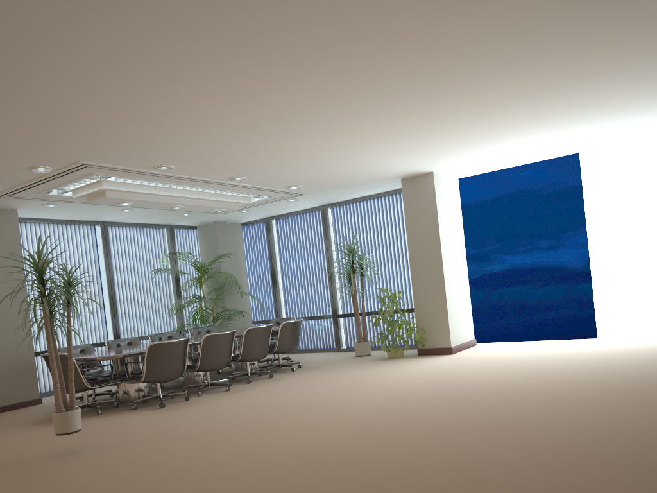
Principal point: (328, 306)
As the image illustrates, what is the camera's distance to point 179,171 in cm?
748

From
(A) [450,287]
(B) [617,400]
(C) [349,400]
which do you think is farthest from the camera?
(A) [450,287]

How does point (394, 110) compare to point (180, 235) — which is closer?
point (394, 110)

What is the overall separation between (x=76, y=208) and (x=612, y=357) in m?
8.33

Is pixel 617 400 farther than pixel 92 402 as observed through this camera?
No

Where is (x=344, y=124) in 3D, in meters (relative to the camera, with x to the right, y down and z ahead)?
(0.18, -1.99, 6.16)

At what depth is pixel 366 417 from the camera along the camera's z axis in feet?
17.9

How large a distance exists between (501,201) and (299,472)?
108 ft

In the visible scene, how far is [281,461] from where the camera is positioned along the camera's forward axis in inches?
169

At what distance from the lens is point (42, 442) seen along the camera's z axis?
593 cm

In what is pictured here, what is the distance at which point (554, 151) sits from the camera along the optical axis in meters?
8.80

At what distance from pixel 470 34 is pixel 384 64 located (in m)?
0.73

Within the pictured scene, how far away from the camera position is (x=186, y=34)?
12.3ft

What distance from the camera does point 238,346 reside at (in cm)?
981

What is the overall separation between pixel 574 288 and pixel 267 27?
109 ft

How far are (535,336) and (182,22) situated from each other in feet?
110

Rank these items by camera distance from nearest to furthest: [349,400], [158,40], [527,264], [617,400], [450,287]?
1. [158,40]
2. [617,400]
3. [349,400]
4. [450,287]
5. [527,264]

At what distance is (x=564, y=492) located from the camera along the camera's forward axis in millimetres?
3126

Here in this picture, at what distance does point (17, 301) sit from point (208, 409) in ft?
13.2

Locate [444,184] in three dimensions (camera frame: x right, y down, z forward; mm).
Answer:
(1982, -2090, 9683)

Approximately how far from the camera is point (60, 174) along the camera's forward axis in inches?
272

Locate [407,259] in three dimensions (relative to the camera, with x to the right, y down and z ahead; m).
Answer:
(1.52, -0.91, 10.83)

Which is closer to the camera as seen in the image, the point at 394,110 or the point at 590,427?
the point at 590,427
